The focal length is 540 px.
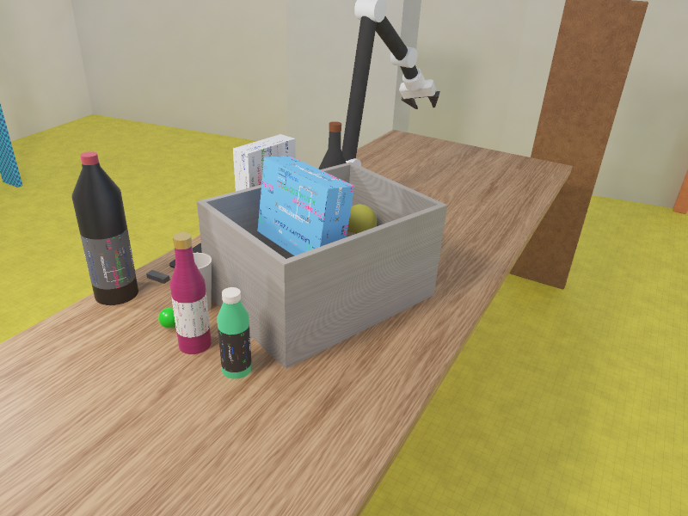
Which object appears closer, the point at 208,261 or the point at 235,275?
the point at 235,275

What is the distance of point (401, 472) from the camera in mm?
1583

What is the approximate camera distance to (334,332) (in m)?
1.025

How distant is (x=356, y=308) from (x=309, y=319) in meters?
0.116

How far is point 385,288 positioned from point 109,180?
0.571m

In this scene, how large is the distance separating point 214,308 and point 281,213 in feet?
0.838

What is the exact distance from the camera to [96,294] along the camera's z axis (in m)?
1.118

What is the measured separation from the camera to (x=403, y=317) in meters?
1.128

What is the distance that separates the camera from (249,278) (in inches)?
38.56

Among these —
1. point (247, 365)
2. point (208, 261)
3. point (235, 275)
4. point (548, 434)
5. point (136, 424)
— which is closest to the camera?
point (136, 424)

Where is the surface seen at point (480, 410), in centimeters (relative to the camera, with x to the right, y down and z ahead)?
(45.6, 51.1, 181.0)

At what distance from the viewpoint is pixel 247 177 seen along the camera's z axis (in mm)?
1361

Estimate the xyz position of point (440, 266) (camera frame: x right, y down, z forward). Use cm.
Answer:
(23.6, 2.0, 131.8)

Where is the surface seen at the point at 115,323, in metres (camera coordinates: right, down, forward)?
(-0.452, 0.130, 1.070)

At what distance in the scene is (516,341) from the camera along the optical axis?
2139mm

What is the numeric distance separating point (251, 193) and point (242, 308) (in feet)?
1.018

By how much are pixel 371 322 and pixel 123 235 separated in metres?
0.524

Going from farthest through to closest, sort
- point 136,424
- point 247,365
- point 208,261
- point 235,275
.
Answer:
point 208,261, point 235,275, point 247,365, point 136,424

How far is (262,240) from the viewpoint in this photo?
3.922 feet

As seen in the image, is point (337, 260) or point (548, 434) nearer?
point (337, 260)

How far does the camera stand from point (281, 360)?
980 millimetres

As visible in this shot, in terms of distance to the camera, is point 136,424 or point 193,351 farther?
point 193,351

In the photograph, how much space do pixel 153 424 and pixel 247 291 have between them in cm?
27.9
